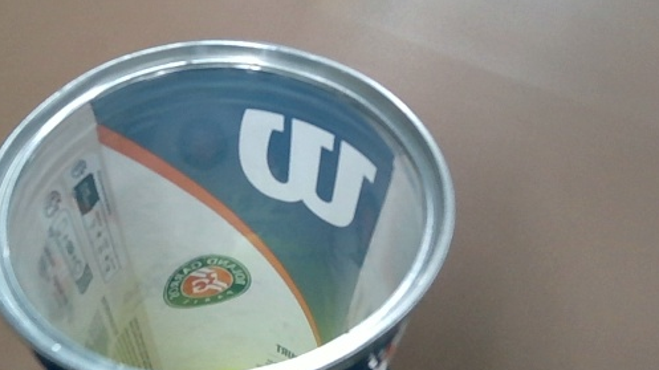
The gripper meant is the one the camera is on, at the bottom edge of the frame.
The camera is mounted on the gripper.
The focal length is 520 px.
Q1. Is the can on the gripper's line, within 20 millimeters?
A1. No.

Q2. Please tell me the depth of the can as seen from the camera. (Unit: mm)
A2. Approximately 161 millimeters.

